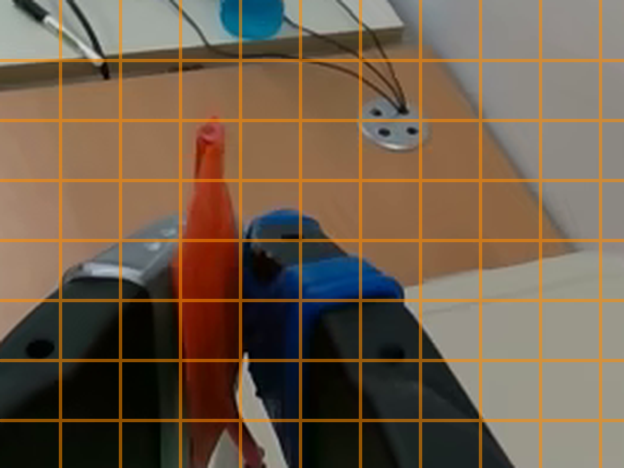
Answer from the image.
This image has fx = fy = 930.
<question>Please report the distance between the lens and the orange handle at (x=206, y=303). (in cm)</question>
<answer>~11.5 centimetres.</answer>
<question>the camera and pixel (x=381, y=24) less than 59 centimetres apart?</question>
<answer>No.</answer>
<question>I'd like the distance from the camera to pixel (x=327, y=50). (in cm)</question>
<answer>~100.8 centimetres.</answer>
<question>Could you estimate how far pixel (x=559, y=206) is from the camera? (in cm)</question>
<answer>~87.9 centimetres.</answer>
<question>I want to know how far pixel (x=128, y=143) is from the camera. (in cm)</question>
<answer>~86.8 centimetres.</answer>
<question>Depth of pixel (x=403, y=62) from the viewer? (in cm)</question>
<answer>~101.0 centimetres.</answer>
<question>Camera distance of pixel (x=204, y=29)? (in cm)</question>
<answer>~97.8 centimetres.</answer>
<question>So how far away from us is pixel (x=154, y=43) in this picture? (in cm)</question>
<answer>~95.1 centimetres.</answer>
